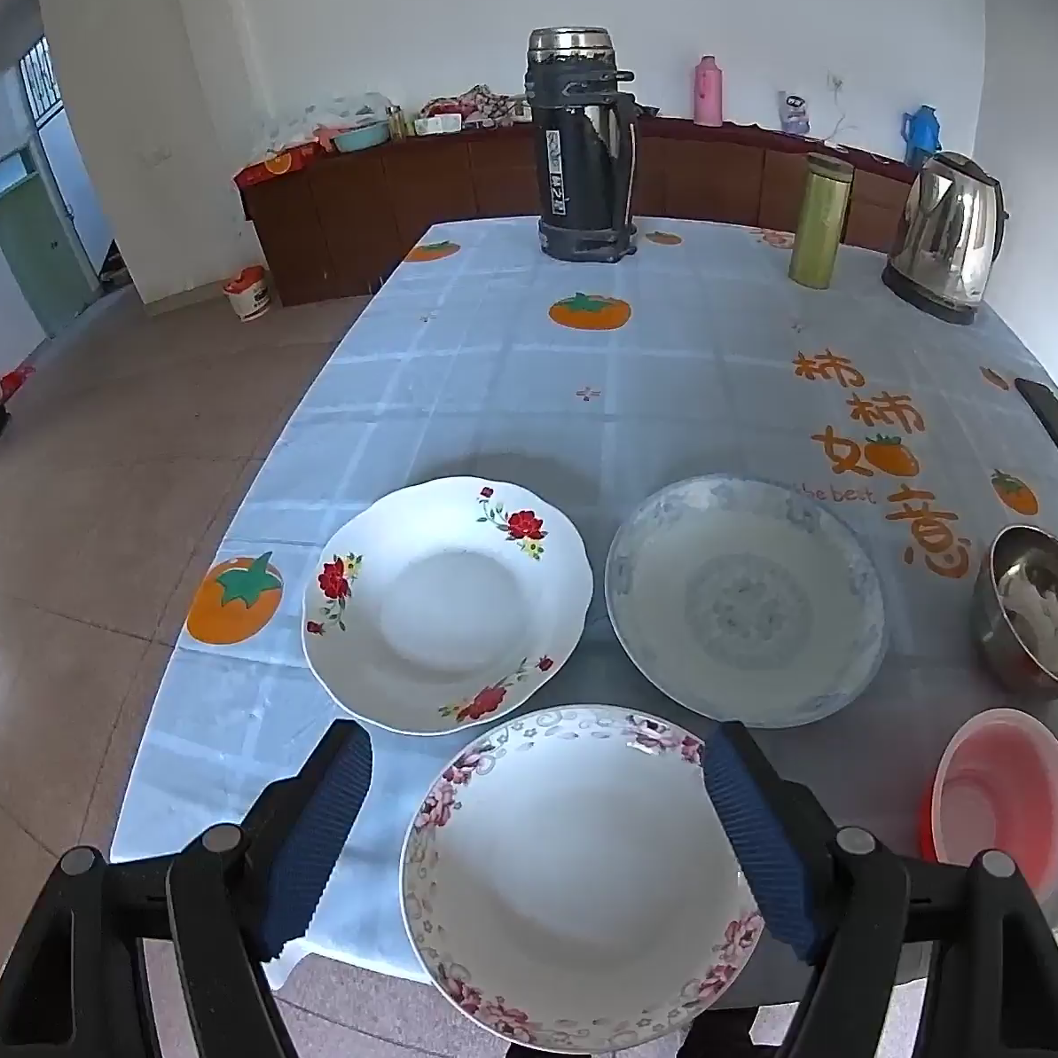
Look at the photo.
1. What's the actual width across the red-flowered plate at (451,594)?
My estimate is 0.176 m.
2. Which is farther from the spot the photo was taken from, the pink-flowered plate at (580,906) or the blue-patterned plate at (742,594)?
It's the blue-patterned plate.
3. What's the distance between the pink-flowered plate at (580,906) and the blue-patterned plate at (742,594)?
It comes to 0.206 m.
